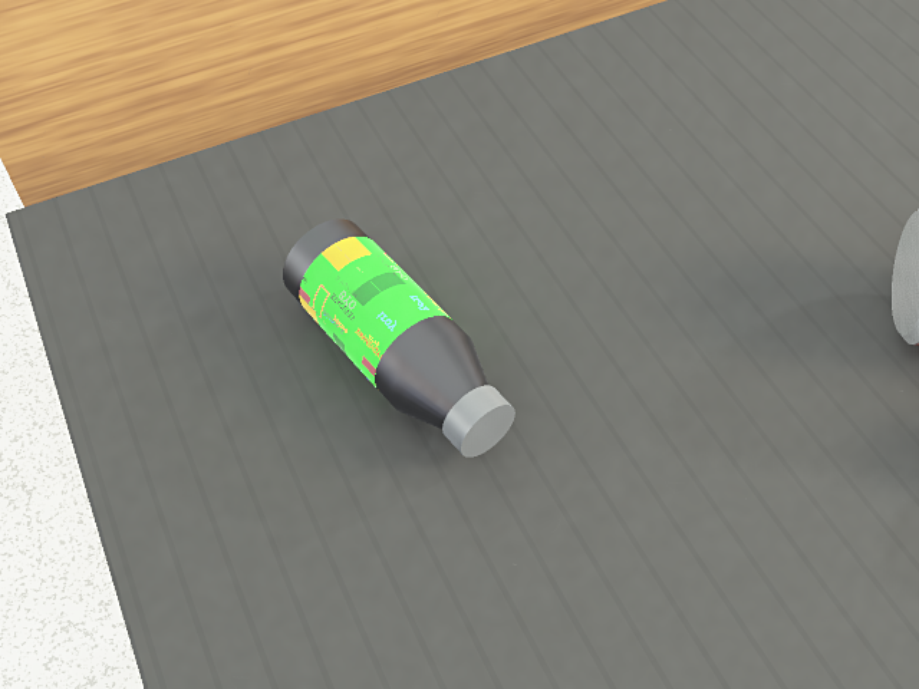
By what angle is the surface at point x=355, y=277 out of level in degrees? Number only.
10
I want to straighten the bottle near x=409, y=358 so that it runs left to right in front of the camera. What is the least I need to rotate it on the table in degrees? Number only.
52
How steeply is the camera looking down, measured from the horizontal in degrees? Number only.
53
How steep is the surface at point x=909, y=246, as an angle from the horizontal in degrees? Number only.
90
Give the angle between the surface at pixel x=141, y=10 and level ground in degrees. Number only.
90
